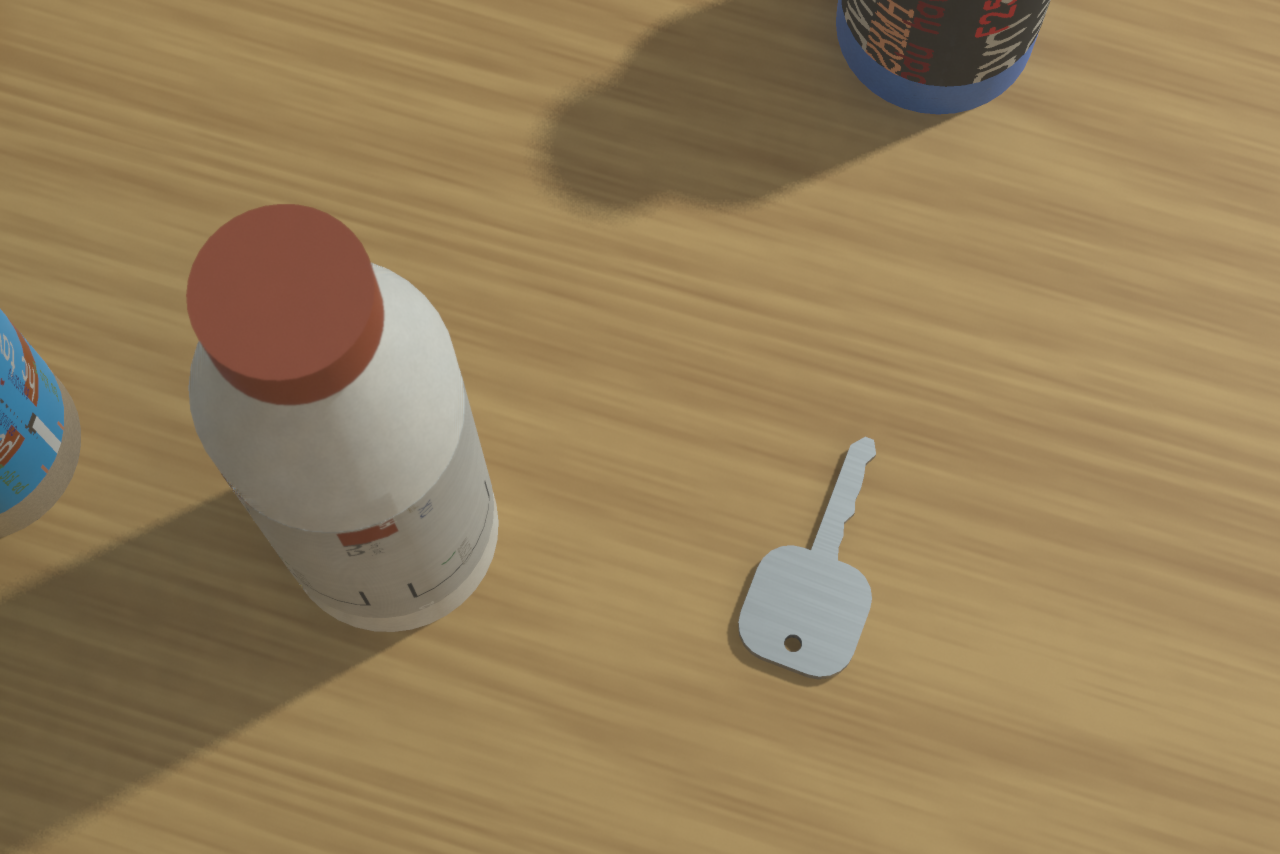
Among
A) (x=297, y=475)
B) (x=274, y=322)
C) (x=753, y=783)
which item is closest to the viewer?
(x=274, y=322)

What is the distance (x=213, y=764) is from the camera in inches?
18.50

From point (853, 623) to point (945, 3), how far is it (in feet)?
0.446

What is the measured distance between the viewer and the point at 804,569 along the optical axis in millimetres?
478

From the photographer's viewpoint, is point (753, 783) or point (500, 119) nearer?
point (753, 783)

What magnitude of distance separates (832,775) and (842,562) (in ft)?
0.154

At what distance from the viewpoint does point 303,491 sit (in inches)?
14.74

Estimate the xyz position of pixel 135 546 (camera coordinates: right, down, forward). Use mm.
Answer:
(-113, 27, 485)

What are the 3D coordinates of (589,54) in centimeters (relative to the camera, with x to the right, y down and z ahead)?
(-1.2, -9.0, 52.0)

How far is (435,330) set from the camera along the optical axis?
0.383 meters

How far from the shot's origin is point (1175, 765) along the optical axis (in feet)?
1.536

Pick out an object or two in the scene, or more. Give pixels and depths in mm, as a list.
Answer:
- bottle (339, 418): 360 mm

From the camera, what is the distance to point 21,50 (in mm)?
521

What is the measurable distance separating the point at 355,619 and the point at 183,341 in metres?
0.081

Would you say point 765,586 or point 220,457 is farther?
point 765,586

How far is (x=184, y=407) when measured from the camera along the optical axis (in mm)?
494

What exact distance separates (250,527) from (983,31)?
0.647 ft

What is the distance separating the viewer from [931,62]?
1.606 feet
